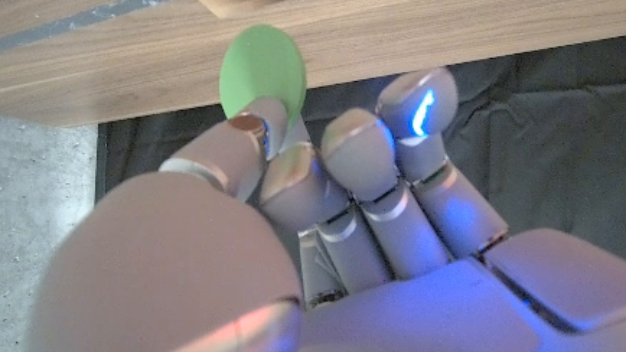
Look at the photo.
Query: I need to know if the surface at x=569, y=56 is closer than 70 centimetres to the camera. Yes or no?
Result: Yes
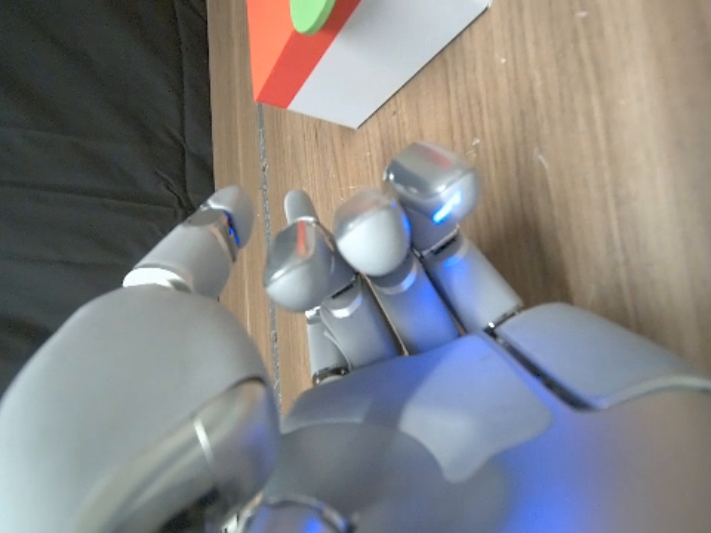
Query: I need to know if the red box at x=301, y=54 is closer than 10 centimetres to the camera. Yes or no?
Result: No
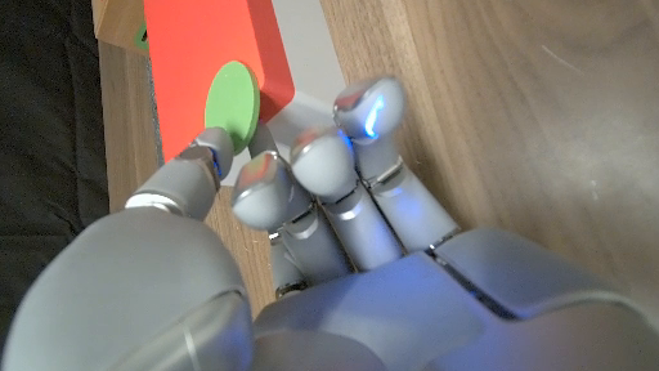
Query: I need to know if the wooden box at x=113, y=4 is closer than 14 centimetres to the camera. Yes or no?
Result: No
